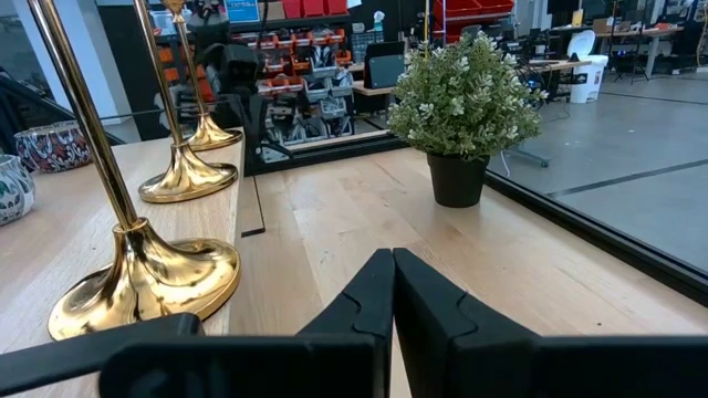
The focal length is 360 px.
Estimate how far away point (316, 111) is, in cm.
252.0
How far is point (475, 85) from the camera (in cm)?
40.6
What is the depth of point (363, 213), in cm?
51.9
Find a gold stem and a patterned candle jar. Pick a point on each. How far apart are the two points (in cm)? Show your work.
Gold stem: pixel (68, 67), depth ~ 11.5 cm
Patterned candle jar: pixel (16, 178), depth ~ 23.3 cm
Difference in the image plane ~ 13.4 cm
Depth difference = 23.3 - 11.5 = 11.8 cm
Total distance = sqrt(difference in the image plane**2 + depth difference**2) = sqrt(13.4**2 + 11.8**2) = 17.9 cm
